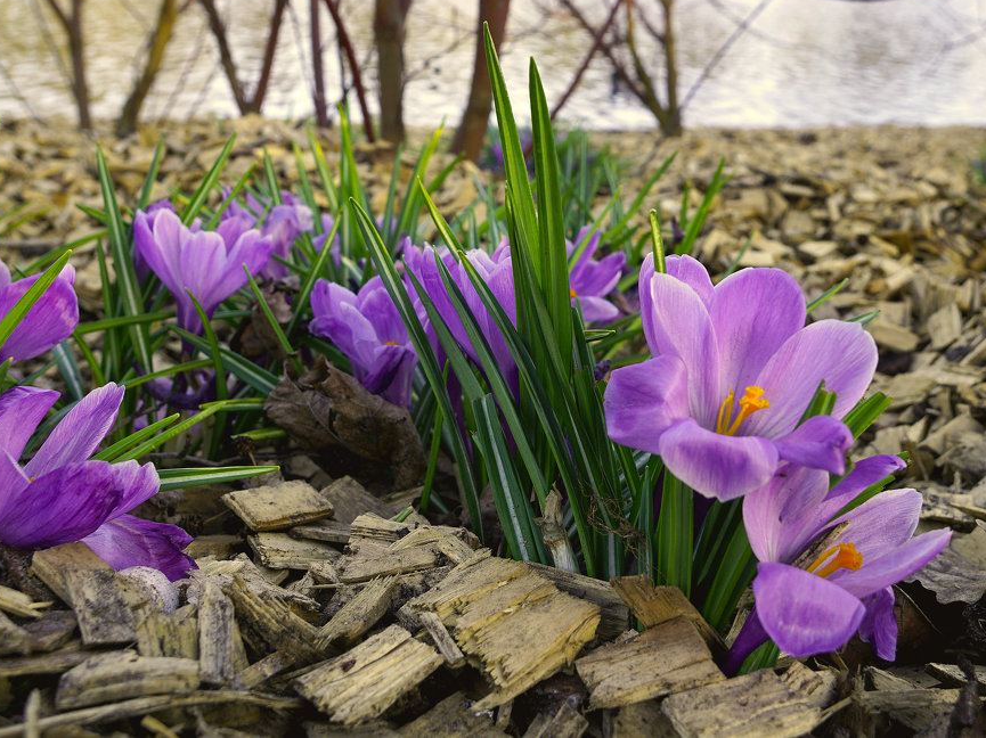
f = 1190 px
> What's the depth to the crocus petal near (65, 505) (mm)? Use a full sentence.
The range from the camera to the crocus petal near (65, 505) is 290 mm.
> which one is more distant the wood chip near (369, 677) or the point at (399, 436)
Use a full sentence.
Of the wood chip near (369, 677) and the point at (399, 436), the camera is farther from the point at (399, 436).
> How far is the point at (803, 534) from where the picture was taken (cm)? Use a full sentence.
Seen from the camera, the point at (803, 534) lies at a depth of 28.4 cm.
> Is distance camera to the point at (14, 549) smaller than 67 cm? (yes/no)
Yes.
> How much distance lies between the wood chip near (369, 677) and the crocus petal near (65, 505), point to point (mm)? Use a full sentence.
In the real scene, the wood chip near (369, 677) and the crocus petal near (65, 505) are separated by 85 mm, point to point.
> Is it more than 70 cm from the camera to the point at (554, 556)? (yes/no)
No.
